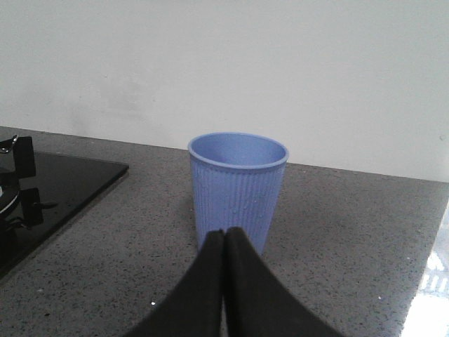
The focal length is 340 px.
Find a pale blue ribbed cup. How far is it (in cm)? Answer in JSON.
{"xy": [238, 185], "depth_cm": 24.6}
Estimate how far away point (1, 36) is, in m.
0.568
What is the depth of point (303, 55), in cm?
50.0
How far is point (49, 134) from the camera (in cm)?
59.8
